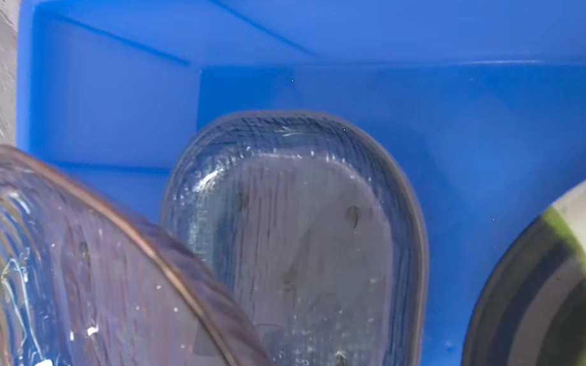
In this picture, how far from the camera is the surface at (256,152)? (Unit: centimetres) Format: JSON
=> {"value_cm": 20.1}
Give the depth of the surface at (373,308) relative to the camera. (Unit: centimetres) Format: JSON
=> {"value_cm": 16.6}
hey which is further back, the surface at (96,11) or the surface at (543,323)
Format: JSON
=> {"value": "surface at (96,11)"}
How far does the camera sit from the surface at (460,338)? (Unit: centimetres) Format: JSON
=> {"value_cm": 17.0}
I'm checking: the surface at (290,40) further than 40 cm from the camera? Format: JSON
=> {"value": false}
